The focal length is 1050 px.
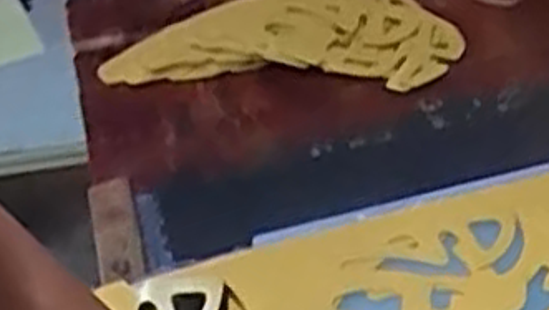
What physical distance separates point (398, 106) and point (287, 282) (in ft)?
0.916

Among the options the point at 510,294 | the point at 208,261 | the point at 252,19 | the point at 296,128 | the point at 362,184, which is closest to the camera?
the point at 510,294

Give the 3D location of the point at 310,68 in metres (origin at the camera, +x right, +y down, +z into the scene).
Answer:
(0.034, -0.078, 0.968)

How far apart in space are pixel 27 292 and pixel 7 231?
28mm

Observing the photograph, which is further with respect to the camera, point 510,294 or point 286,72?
point 286,72

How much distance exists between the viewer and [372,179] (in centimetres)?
83.4

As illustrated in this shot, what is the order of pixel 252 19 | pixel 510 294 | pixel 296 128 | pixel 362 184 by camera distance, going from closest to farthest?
1. pixel 510 294
2. pixel 362 184
3. pixel 296 128
4. pixel 252 19

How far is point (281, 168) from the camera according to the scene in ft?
2.897

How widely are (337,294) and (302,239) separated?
0.066 metres

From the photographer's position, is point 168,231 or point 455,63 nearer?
point 168,231

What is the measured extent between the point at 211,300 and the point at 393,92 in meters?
0.312

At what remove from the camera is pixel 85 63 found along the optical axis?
104.6 centimetres

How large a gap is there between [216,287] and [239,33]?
354 mm

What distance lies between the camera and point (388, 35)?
1003mm

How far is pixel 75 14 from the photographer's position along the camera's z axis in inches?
44.28

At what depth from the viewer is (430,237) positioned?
73.7 cm

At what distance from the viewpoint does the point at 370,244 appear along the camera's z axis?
74.2cm

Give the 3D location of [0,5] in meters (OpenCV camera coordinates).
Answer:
(-0.362, -0.197, 1.438)

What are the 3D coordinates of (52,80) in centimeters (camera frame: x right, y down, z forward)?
(-28.1, -9.4, 136.3)

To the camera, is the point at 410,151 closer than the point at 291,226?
No

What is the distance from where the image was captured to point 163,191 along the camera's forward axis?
86.5 cm

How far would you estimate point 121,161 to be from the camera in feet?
3.018

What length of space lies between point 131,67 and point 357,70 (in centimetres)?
22.0
